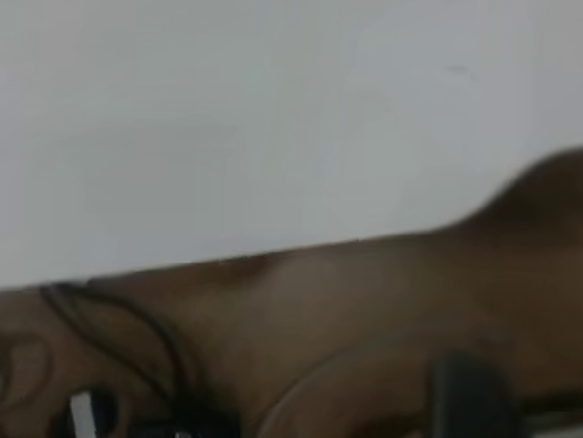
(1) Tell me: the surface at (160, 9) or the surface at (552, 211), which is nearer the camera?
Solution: The surface at (160, 9)
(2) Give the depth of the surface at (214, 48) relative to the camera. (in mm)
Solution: 439 millimeters
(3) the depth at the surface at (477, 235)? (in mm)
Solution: 1332 millimeters
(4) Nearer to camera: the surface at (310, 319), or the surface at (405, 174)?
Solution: The surface at (405, 174)
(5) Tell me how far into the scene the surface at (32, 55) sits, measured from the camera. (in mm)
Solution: 436 millimeters
